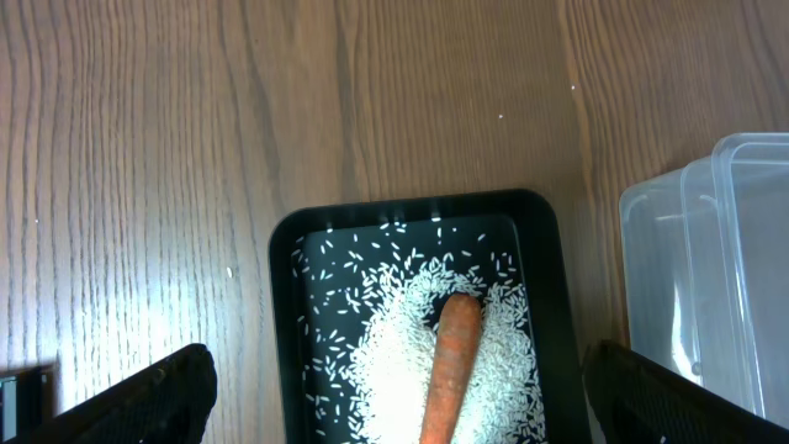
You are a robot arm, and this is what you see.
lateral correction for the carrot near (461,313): Right
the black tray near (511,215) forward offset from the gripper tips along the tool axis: 20.1 cm
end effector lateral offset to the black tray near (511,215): Right: 8.5 cm
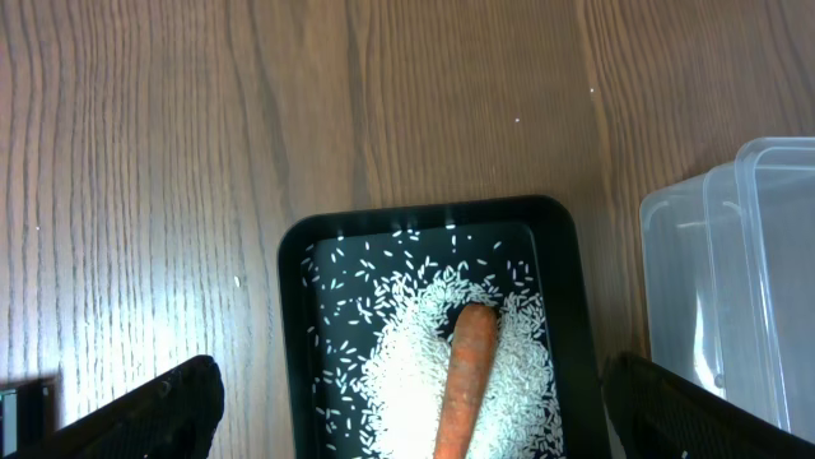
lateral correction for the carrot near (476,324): Right
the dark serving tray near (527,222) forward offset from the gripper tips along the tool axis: 20.1 cm
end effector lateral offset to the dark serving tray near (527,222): Right: 8.5 cm
